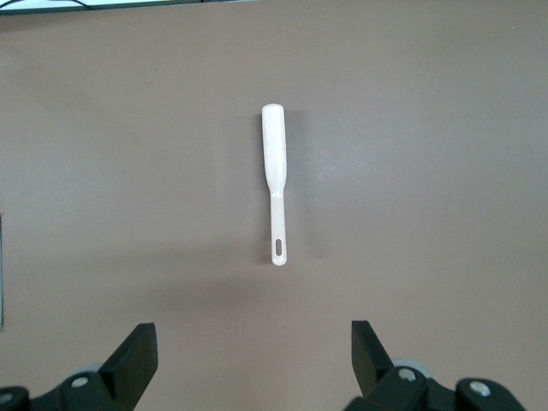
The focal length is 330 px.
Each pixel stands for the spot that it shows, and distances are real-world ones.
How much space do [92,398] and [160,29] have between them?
0.664 meters

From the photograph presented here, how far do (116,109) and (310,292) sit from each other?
1.652 feet

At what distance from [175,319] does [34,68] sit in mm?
544

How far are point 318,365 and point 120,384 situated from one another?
0.588 m

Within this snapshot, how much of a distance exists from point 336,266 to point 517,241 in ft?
1.138

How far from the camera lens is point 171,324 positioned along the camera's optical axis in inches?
25.00

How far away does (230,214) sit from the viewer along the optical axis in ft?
2.054

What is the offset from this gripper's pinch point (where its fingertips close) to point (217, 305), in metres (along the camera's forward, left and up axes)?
(0.469, 0.100, -0.129)

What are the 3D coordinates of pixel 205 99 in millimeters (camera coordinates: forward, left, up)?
(617, 131, 200)

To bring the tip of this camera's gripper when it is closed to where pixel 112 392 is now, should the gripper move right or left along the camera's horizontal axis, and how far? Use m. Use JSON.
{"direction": "left", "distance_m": 0.047}

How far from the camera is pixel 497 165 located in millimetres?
618

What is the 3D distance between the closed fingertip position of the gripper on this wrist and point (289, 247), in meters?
0.465

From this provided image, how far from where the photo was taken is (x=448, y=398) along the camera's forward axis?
0.329 feet

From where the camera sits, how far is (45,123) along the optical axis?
2.038 feet

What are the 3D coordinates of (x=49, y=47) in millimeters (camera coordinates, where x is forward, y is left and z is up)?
(616, 426, 299)

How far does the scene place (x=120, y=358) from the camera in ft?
0.387

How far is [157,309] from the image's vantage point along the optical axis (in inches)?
24.96

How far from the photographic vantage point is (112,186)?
625 mm

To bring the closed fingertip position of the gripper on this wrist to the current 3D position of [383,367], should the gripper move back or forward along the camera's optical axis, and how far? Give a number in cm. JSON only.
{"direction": "back", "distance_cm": 5.0}

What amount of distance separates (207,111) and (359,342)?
561 mm

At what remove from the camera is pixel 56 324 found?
636mm

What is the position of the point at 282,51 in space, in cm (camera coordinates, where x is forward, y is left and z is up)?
(61.3, -1.3, 28.8)
